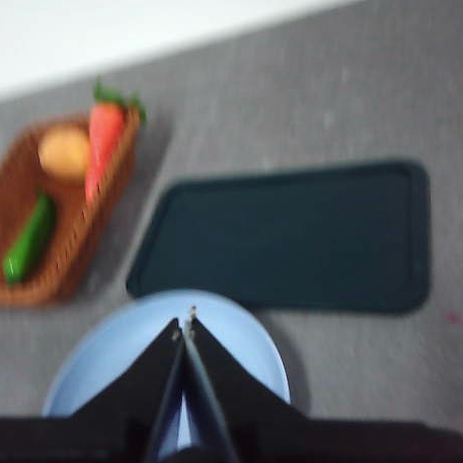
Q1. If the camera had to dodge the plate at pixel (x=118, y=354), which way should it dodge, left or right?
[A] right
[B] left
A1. A

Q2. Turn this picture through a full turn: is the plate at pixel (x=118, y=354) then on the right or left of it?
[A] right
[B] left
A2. B

